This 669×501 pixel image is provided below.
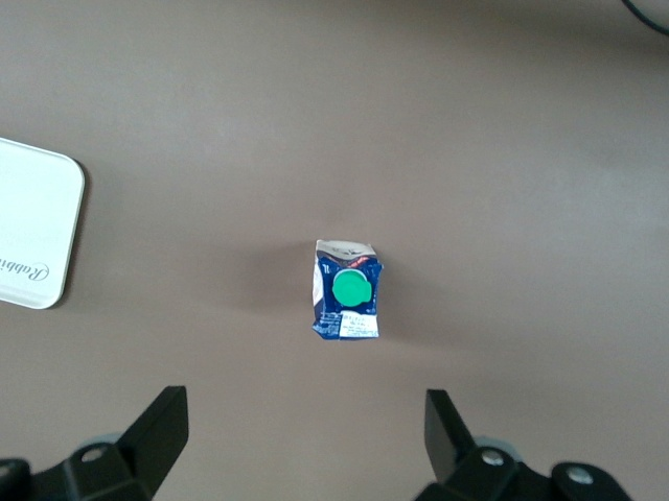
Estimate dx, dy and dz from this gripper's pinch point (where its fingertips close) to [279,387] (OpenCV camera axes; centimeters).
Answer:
(-7.3, 13.7, 42.1)

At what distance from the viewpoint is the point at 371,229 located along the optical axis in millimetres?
558

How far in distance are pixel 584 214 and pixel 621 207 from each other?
51 millimetres

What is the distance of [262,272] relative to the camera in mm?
566

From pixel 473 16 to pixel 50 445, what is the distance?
855 mm

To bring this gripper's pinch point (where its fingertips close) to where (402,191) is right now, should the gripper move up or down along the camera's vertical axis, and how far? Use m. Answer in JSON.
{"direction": "up", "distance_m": 0.142}

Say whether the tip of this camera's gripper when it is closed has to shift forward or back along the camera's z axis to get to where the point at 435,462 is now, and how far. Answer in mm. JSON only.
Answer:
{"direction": "back", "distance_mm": 34}

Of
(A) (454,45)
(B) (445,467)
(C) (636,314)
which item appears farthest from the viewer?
(C) (636,314)

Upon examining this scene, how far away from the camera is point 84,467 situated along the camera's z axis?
10.0 centimetres

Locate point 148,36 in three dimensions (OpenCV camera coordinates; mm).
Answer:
(-250, -288, 532)

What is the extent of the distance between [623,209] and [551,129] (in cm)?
15.0

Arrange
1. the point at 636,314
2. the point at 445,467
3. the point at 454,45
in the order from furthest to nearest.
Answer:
1. the point at 636,314
2. the point at 454,45
3. the point at 445,467

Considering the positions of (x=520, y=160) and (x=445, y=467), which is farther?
(x=520, y=160)

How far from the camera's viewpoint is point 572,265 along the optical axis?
0.560m

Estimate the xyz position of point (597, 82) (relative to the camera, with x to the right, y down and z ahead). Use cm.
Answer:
(34.6, -22.5, 53.2)

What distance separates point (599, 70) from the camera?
1.741 feet

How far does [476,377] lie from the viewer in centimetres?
57.9

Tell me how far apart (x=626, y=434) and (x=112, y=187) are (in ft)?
2.679

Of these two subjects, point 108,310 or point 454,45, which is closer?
point 454,45

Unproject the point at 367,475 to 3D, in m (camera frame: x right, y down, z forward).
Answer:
(0.045, 0.333, 0.599)

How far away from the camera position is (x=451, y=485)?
92 mm

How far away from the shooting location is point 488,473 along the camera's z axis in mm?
98

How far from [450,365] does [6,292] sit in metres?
0.637

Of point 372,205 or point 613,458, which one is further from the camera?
point 613,458

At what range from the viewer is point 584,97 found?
1.754ft

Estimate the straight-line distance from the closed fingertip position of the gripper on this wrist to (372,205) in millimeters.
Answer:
414

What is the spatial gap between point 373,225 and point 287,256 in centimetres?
12.6
